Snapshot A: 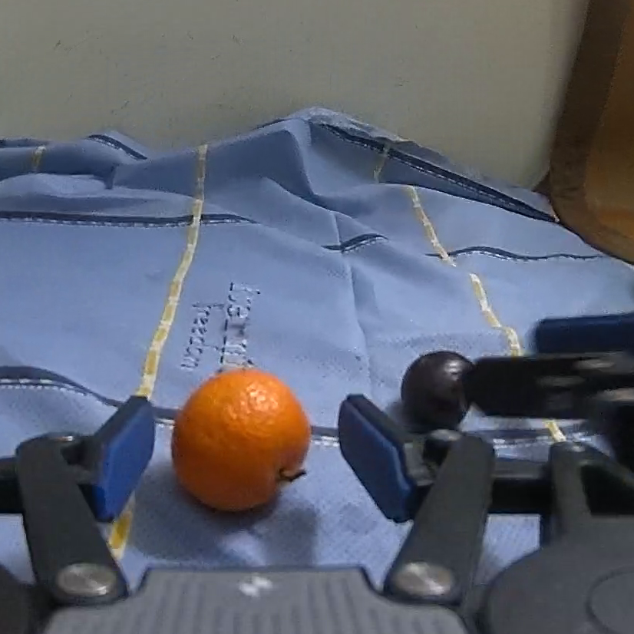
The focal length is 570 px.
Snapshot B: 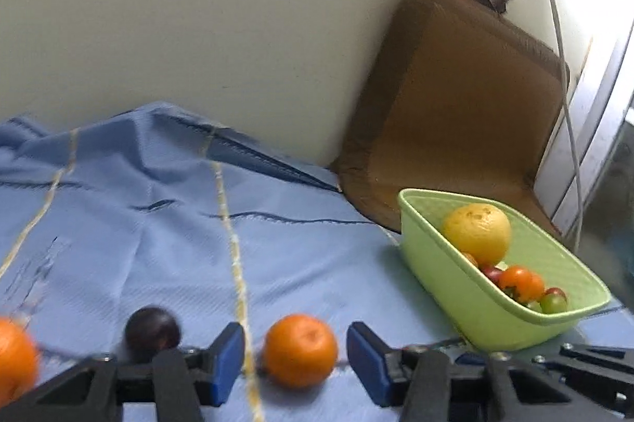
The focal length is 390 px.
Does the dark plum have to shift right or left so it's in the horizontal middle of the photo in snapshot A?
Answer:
left
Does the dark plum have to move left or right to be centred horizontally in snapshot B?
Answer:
right
